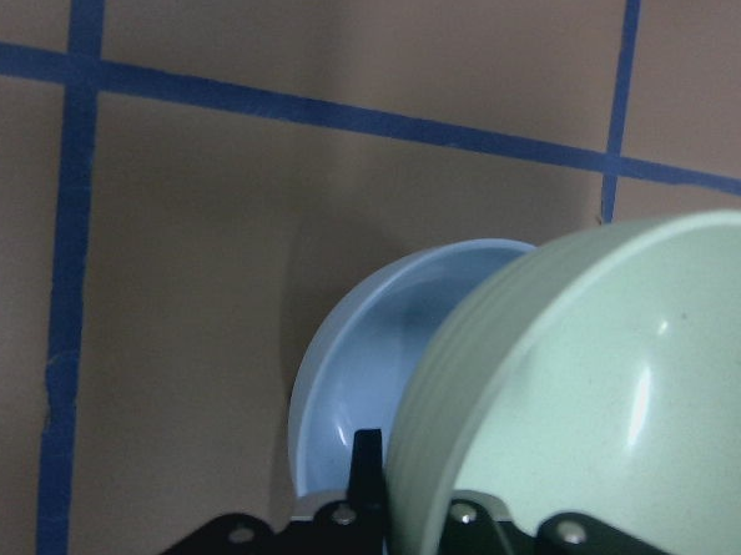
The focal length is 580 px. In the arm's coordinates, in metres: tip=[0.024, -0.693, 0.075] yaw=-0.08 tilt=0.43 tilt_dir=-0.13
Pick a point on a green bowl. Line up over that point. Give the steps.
Green bowl: pixel (579, 384)
Going straight down, the gripper lands at: (315, 398)
Gap right in the image ~ 0.062 m
Gap up in the image ~ 0.016 m
Image right, in the arm's axes = (cos(yaw), sin(yaw)) = (cos(-0.08), sin(-0.08)) = (0.997, -0.080)
Image up, in the arm's axes = (-sin(yaw), cos(yaw)) = (0.080, 0.997)
Move = gap right * image right + gap up * image up = 0.062 * (0.997, -0.080) + 0.016 * (0.080, 0.997) = (0.063, 0.011) m
Goal = tip + move = (0.024, -0.693) + (0.063, 0.011) = (0.087, -0.682) m
Distance to move = sqrt(0.063**2 + 0.011**2) = 0.064 m
Lined up already (within 0.02 m)? 0.064 >= 0.02, so no
